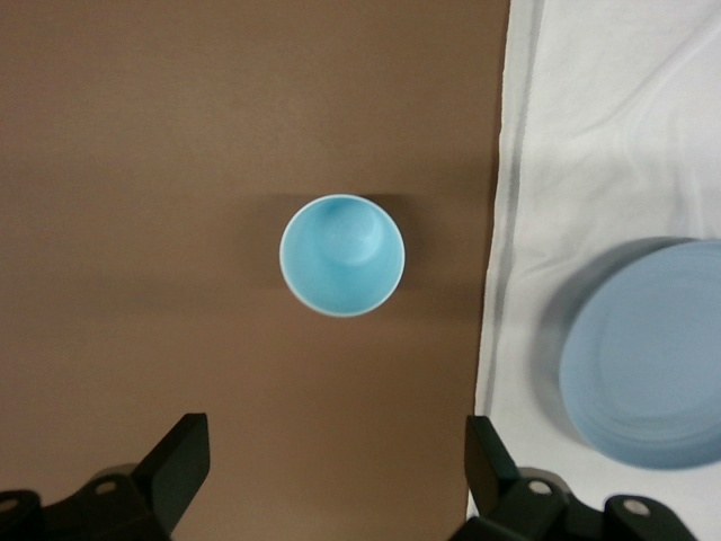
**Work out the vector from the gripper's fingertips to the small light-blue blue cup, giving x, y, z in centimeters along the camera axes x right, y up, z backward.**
(-0.7, 8.8, -18.2)

